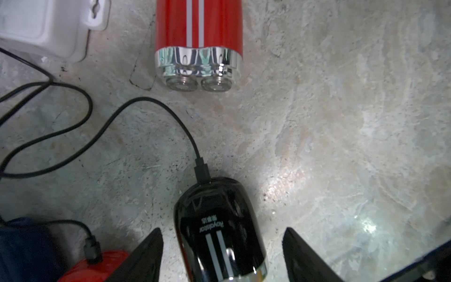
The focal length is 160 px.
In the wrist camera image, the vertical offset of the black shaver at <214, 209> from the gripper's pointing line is 1.3 cm up.
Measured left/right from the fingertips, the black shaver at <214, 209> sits 0.5 cm to the left.
